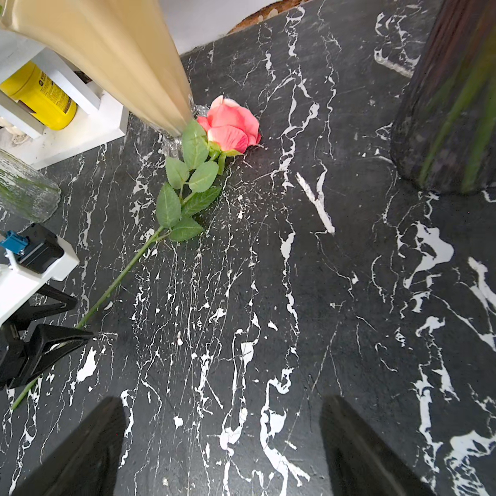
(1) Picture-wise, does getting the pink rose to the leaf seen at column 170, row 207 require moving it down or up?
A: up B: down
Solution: B
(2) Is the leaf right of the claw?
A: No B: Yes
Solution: A
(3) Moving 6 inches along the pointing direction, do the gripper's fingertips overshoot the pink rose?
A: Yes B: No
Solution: B
